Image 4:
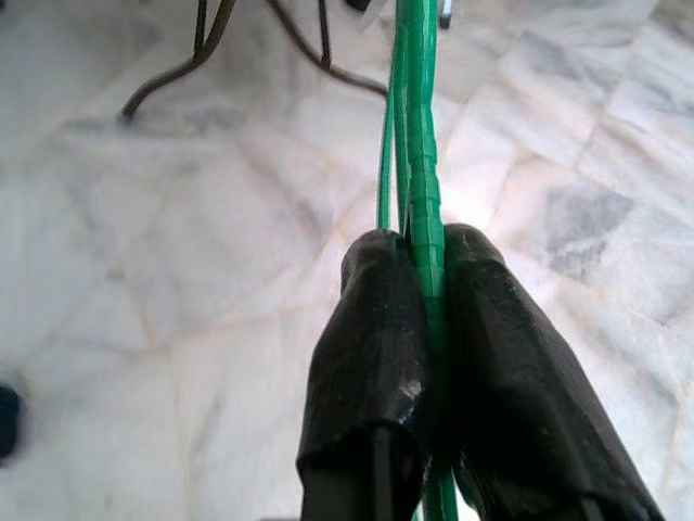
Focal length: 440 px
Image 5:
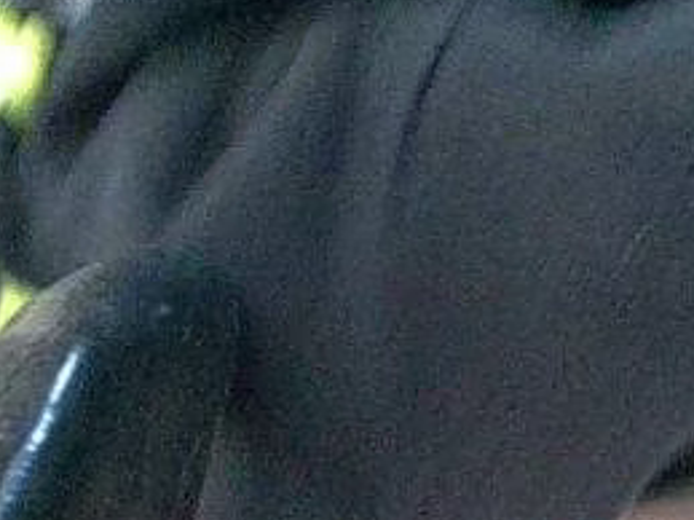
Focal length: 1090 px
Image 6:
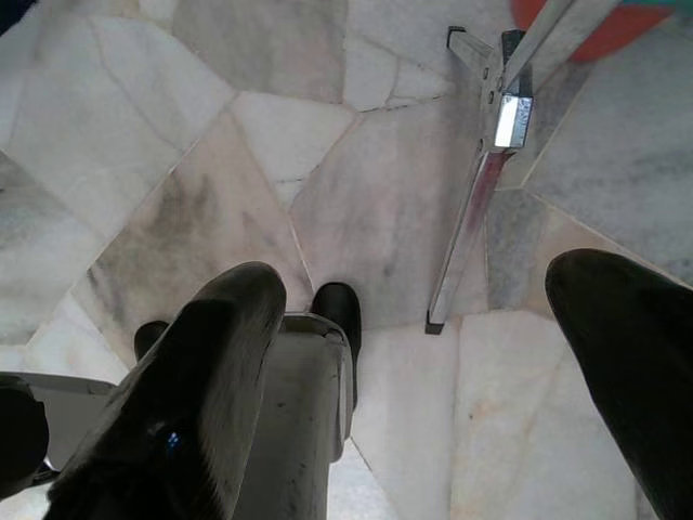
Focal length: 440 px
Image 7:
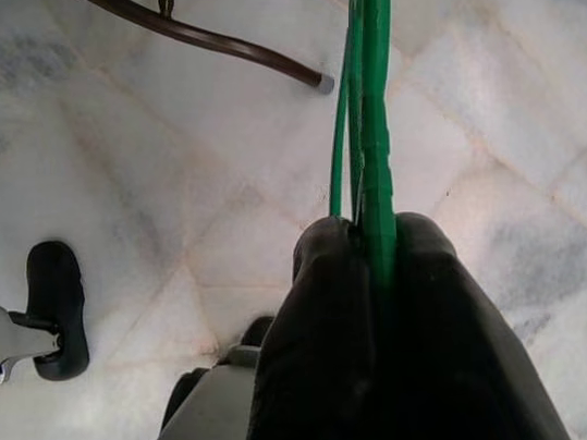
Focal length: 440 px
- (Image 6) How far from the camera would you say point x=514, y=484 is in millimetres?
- About 623 mm
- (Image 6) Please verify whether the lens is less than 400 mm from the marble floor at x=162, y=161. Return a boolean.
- False
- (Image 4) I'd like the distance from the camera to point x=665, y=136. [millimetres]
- About 989 mm
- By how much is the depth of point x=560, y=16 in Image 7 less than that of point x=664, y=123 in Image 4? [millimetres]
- 380 mm
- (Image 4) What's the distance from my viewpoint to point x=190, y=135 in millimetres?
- About 924 mm
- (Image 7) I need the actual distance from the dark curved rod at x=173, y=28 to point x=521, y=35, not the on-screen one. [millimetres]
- About 491 mm
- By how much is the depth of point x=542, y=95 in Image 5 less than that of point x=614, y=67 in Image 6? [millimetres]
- 512 mm
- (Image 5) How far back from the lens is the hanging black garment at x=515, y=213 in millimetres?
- About 104 mm
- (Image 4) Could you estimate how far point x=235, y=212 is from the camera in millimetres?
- About 847 mm
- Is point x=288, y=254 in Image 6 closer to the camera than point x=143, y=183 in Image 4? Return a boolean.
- True
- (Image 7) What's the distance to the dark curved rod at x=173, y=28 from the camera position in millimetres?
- About 504 mm
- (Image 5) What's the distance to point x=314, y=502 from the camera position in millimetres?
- About 108 mm
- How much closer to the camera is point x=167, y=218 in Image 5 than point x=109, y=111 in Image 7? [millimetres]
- 522 mm
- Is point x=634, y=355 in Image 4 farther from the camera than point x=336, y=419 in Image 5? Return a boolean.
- True
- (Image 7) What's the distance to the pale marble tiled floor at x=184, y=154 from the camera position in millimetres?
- About 637 mm
